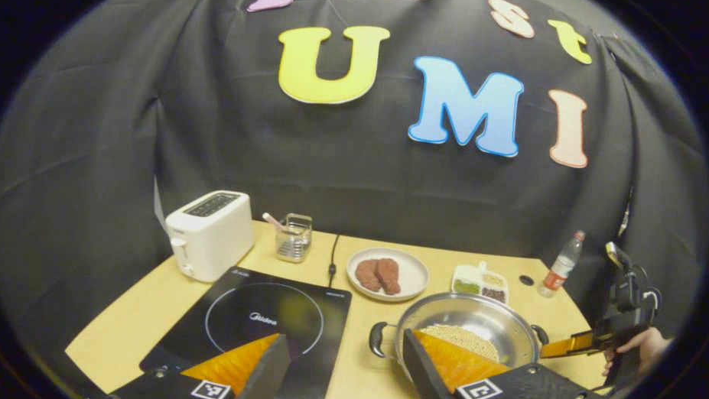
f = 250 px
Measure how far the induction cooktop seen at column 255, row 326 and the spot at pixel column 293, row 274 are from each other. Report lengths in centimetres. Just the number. 23.7
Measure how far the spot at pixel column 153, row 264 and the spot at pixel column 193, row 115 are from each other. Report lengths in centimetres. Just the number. 67.7
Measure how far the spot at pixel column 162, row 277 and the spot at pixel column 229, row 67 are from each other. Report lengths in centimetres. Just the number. 77.7
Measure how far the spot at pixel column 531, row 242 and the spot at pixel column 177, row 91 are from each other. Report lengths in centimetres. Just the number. 152.4
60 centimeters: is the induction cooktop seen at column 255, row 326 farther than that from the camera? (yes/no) no
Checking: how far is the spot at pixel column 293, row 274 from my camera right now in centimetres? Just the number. 57.0
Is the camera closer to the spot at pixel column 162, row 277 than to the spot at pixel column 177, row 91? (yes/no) yes
